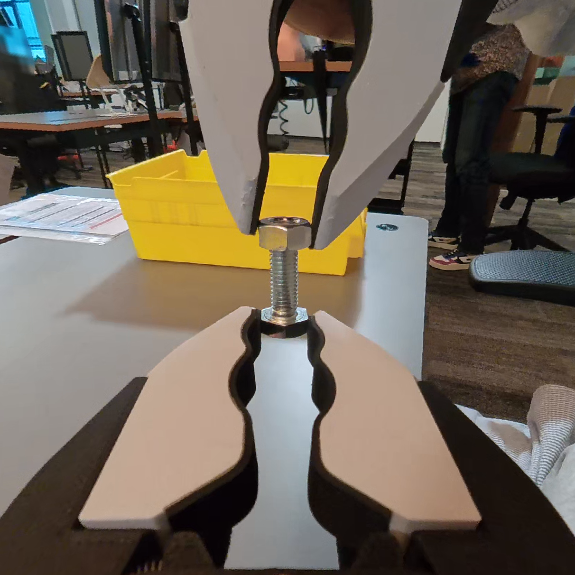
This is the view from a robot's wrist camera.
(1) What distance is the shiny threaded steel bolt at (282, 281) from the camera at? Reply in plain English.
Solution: In camera coordinates, the shiny threaded steel bolt at (282, 281) has a depth of 13.2cm.
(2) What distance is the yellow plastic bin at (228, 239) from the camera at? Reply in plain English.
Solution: In camera coordinates, the yellow plastic bin at (228, 239) has a depth of 46.4cm.
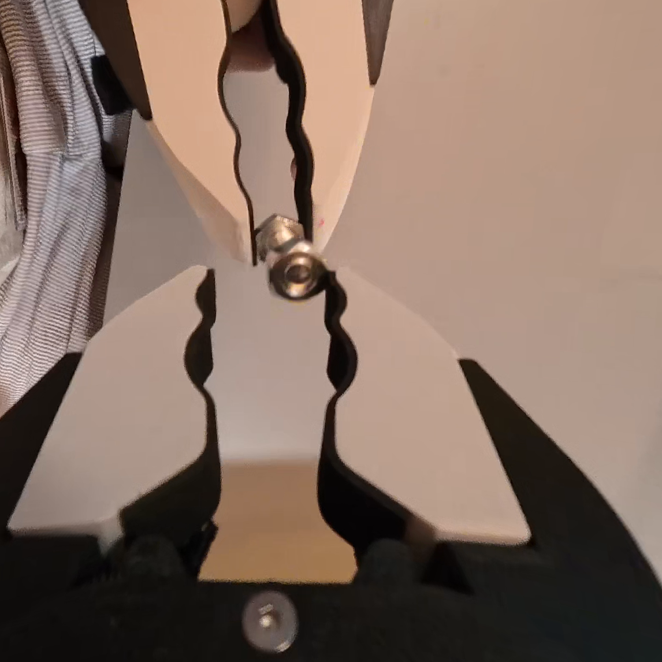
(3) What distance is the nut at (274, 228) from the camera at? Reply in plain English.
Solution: In camera coordinates, the nut at (274, 228) has a depth of 15.3cm.
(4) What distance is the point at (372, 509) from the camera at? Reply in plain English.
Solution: In camera coordinates, the point at (372, 509) has a depth of 7.2cm.
